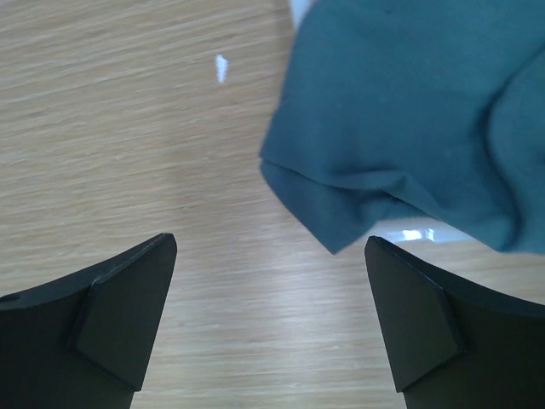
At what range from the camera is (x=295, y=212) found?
0.21m

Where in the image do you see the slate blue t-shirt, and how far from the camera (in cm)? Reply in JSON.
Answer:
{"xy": [409, 111], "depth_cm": 21.7}

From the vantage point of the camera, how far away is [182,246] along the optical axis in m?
0.36

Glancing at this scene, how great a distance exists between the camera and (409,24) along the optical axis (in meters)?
0.21

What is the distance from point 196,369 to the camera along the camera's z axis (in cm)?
36.2

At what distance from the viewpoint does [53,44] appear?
0.38 meters

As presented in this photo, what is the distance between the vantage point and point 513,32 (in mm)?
212

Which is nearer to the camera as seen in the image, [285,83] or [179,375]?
[285,83]

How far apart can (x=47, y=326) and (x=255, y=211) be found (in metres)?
0.28

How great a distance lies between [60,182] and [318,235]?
32.5cm

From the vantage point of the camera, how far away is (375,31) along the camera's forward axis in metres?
0.21

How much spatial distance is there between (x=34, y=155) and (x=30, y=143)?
1.5 centimetres

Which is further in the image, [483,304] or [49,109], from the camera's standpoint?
[49,109]

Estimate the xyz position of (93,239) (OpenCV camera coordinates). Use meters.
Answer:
(-0.206, 0.040, 0.378)

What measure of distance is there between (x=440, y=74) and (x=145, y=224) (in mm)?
311

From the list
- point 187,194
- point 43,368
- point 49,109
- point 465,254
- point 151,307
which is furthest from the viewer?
point 49,109

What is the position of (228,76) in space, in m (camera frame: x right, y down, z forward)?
(-0.047, -0.132, 0.344)

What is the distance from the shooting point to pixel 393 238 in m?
0.23
